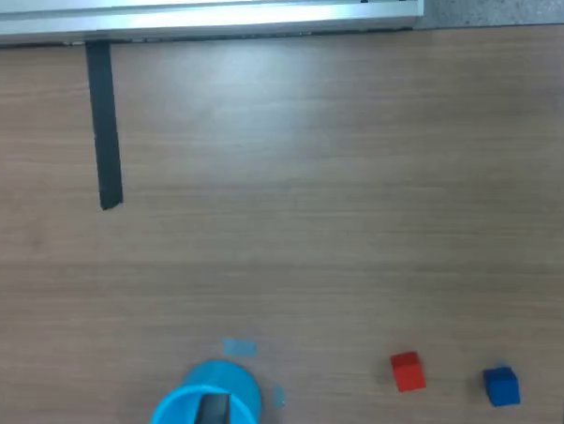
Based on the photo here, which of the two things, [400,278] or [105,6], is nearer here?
[105,6]

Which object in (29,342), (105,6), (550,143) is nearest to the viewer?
(105,6)

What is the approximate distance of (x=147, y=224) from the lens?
22.23 inches

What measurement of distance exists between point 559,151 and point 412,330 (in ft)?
0.689

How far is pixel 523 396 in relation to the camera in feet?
1.823

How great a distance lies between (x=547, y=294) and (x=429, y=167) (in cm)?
16.0

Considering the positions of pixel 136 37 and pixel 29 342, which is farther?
pixel 29 342

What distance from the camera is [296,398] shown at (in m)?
0.579

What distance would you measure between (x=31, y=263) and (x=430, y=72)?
430mm

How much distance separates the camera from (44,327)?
594 millimetres

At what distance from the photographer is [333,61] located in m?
0.520

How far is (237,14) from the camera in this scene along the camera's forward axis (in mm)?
468

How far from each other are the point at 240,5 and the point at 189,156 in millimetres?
150

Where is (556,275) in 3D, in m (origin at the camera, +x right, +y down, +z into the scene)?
(0.252, 0.058, 0.533)

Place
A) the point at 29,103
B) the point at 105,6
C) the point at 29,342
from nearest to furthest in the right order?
the point at 105,6 < the point at 29,103 < the point at 29,342

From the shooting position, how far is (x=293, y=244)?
55.3 centimetres

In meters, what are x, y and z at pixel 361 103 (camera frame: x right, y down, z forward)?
(0.072, -0.099, 0.524)

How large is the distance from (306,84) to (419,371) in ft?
0.928

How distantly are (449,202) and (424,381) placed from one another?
0.547 ft

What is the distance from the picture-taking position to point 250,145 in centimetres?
54.1

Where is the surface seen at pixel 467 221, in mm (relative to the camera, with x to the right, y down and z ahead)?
(171, 9, 533)

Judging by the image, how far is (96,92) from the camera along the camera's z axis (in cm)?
54.7

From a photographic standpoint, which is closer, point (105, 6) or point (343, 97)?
point (105, 6)
